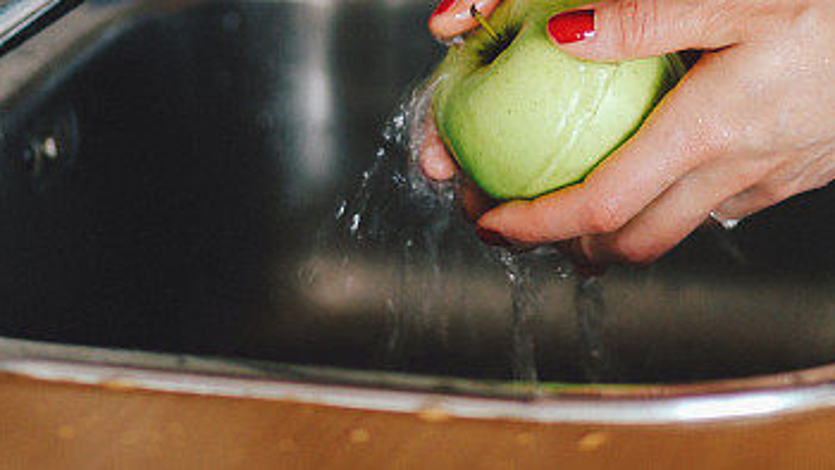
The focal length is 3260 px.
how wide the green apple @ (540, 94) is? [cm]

Roughly 7.5 centimetres

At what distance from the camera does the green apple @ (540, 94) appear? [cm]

Roughly 99.5 centimetres

